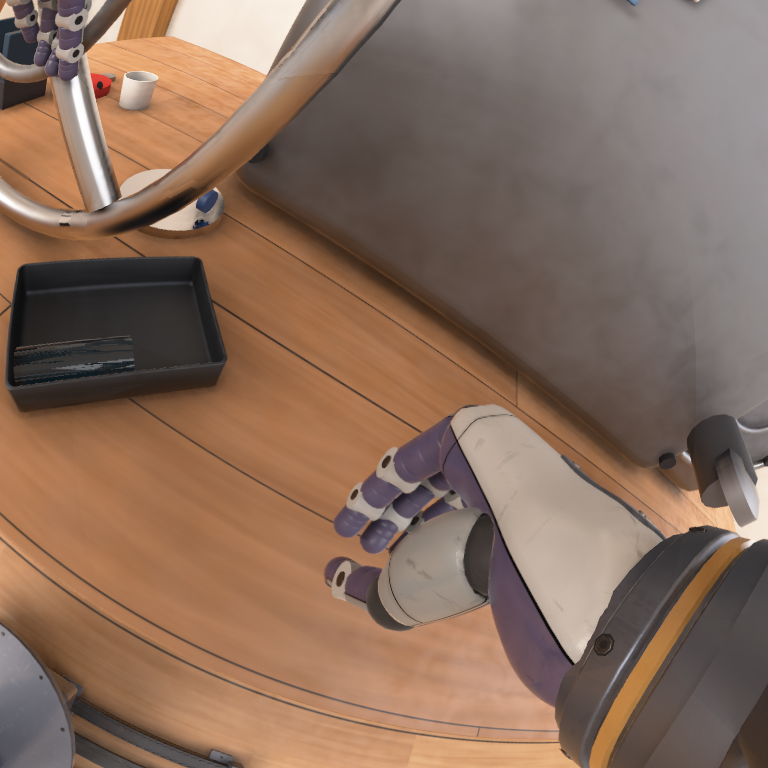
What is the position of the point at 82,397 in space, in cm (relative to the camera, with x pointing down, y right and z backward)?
(0.9, -21.2, -22.3)

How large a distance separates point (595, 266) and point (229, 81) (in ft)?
2.824

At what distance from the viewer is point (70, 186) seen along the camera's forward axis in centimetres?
31.5

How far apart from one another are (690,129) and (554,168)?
0.161 meters

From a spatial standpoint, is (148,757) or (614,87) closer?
(614,87)

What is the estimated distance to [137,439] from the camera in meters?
0.245

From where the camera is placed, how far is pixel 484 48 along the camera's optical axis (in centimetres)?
27.1

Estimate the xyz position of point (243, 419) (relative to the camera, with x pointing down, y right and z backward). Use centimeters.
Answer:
(2.8, -11.2, -30.2)

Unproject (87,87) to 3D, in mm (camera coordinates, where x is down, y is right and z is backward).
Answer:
(-212, -212, -170)

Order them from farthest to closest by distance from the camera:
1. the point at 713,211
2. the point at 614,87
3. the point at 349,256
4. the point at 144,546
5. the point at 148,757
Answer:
the point at 148,757
the point at 349,256
the point at 713,211
the point at 614,87
the point at 144,546

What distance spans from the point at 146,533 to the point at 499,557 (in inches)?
9.24

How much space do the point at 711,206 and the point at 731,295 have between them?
12.3cm

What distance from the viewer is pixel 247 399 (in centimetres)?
31.4

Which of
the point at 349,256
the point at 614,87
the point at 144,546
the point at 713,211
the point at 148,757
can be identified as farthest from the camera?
the point at 148,757

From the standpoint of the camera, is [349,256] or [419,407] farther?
[349,256]

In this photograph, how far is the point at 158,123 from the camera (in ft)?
1.503

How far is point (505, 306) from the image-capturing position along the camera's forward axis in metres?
0.463

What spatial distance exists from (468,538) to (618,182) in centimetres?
40.1

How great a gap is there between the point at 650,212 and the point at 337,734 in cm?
133.1

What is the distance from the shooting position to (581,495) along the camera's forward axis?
0.081 metres

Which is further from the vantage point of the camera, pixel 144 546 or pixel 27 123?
pixel 27 123

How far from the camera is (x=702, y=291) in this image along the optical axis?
14.27 inches

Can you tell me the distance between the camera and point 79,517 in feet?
0.638
